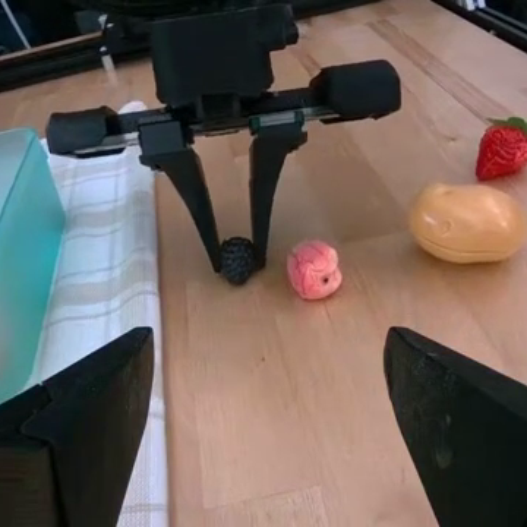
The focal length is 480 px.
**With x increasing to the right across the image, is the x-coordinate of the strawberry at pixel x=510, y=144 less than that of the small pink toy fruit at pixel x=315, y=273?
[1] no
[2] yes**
1

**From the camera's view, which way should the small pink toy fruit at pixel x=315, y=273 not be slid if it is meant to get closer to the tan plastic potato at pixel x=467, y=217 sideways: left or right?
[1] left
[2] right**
1

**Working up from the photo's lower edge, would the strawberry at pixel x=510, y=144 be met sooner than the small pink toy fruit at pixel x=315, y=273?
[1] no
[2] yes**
1

